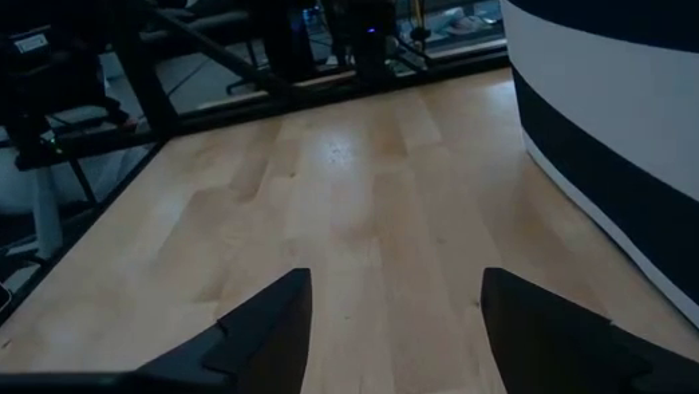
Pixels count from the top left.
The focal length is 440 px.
Is the spot at pixel <642, 212> or is the spot at pixel <540, 125> the farther one from the camera?
[A] the spot at pixel <642, 212>
[B] the spot at pixel <540, 125>
Answer:
B
Who is nearer to the camera, the spot at pixel <577, 196> or the spot at pixel <281, 181>?
[A] the spot at pixel <281, 181>
[B] the spot at pixel <577, 196>
Answer:
B
Looking at this photo, is the spot at pixel <591, 366> farther from the camera than the spot at pixel <178, 82>?
[A] No
[B] Yes
Answer:
A
